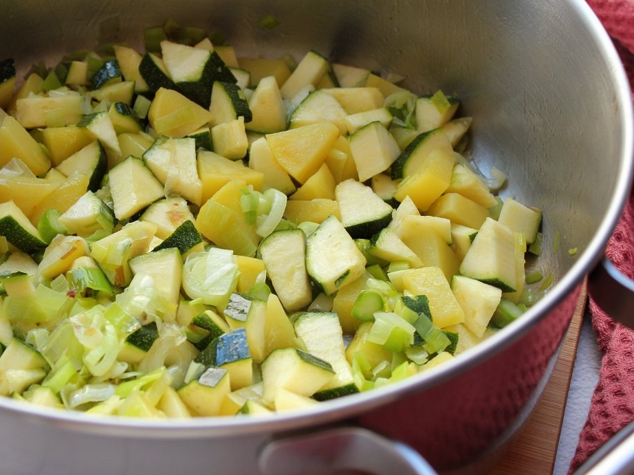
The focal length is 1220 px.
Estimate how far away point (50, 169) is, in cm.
41.0
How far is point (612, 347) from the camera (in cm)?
36.4
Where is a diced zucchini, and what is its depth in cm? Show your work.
Pixel: (327, 350)
Opposite edges: (312, 313), (344, 394)
Size in the image = √((344 − 312)² + (394 − 313)²) = 87 px
True size ≈ 2.5 cm
Depth = focal length × true size / size in the image = 1220 × 2.5 / 87 = 35.1 cm
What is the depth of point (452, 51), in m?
0.422
